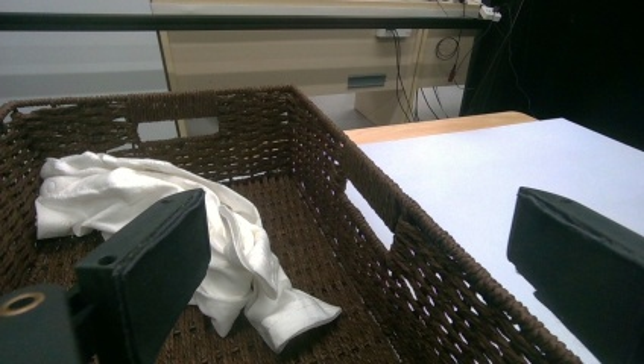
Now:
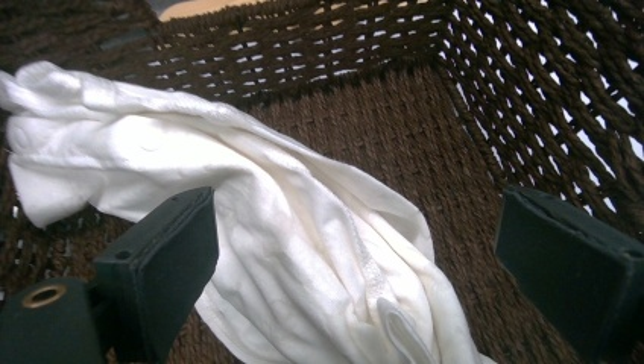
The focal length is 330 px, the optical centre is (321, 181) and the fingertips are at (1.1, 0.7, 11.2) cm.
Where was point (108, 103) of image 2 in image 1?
[113, 160]
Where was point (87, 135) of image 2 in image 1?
[95, 178]
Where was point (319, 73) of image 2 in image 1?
[224, 177]
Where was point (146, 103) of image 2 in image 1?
[131, 161]
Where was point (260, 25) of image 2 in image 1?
[191, 147]
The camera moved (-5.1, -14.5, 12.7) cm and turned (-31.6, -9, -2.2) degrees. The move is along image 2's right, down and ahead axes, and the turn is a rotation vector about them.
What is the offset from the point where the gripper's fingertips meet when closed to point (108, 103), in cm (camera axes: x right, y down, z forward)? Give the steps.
Same point in image 1: (113, 160)
Lens distortion: small
Without the rotation = (113, 160) rotated by (31.6, 9, 2.2) degrees = (150, -49)
Disparity in y = -49 - 103 = -152 px
Pixels from centre = -49 - 181 = -230 px
Depth = (focal length · move down - pixels from centre · move ahead) / disparity = (330 · (-14.5) - (-230) · 12.7) / (-152) = (-4785 - (-2921)) / (-152) = -1864 / (-152) = 12.3 cm
Right of the camera = (x - centre x) · depth / focal length = (108 - 321) · 12.3 / 330 = -7.9 cm
Down from the camera = (y - centre y) · depth / focal length = (103 - 181) · 12.3 / 330 = -2.9 cm
Offset = (right, down, depth) - fingertips = (-7.9, -2.9, 12.3) - (1.1, 0.7, 11.2) = (-9.0, -3.6, 1.1) cm
Is that point where the fingertips would close? no
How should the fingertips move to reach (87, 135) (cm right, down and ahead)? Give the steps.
Same point in image 1: (95, 178)
Lens distortion: small
Without the rotation = (95, 178) rotated by (31.6, 9, 2.2) degrees = (137, -25)
Disparity in y = -25 - 135 = -160 px
Pixels from centre = -25 - 181 = -206 px
Depth = (focal length · move down - pixels from centre · move ahead) / disparity = (330 · (-14.5) - (-206) · 12.7) / (-160) = (-4785 - (-2616.2)) / (-160) = -2168.8 / (-160) = 13.6 cm
Right of the camera = (x - centre x) · depth / focal length = (87 - 321) · 13.6 / 330 = -9.6 cm
Down from the camera = (y - centre y) · depth / focal length = (135 - 181) · 13.6 / 330 = -1.9 cm
Offset = (right, down, depth) - fingertips = (-9.6, -1.9, 13.6) - (1.1, 0.7, 11.2) = (-10.7, -2.6, 2.4) cm
Is that point where the fingertips would close? no
